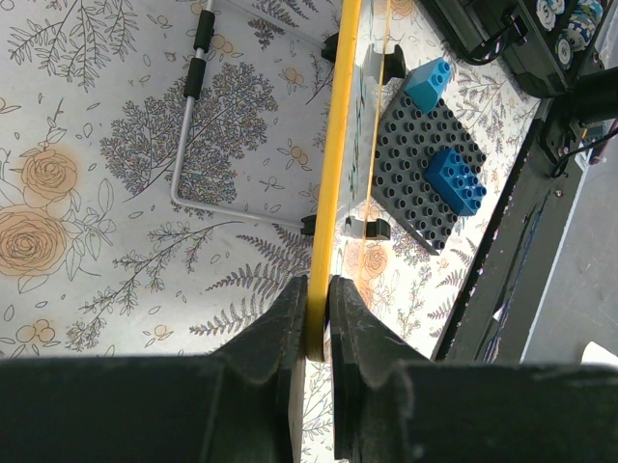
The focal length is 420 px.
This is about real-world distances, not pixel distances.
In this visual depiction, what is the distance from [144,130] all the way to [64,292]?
0.110 meters

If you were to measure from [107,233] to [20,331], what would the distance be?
70 mm

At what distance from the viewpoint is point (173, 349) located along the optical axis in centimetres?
27.9

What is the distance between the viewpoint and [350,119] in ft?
0.478

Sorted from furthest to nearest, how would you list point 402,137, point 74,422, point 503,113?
point 503,113
point 402,137
point 74,422

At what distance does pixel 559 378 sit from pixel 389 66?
35.5 cm

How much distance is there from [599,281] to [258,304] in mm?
540

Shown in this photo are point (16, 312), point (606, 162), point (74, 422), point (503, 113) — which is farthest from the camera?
point (606, 162)

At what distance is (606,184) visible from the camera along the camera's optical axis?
599mm

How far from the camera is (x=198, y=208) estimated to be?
0.288 metres

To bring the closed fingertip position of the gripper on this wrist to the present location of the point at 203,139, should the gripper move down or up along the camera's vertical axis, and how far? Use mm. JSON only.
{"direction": "up", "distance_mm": 84}

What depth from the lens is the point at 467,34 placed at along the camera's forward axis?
40.7cm

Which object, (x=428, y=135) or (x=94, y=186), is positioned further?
(x=428, y=135)

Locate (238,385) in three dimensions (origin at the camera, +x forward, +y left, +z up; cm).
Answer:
(4.0, 0.7, -1.5)

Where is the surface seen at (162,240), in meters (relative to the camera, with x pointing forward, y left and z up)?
(0.277, 0.095, -0.006)

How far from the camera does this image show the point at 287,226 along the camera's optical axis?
324 millimetres

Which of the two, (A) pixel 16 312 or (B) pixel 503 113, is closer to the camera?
(A) pixel 16 312

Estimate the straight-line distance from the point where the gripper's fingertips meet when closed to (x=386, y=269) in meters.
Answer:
0.237

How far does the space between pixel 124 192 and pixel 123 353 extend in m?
0.101

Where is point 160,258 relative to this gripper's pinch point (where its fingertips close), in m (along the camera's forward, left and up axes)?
(0.126, 0.102, 0.002)

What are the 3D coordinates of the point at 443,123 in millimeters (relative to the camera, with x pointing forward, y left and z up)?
(402, -133, 106)

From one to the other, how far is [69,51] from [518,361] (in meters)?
0.518

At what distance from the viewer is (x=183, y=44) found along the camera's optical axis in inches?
11.21

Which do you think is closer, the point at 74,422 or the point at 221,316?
the point at 74,422

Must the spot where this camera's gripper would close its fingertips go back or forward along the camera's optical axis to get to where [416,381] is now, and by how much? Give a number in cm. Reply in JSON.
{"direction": "back", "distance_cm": 11.6}

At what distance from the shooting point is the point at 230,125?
11.83 inches

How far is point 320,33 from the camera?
13.38 inches
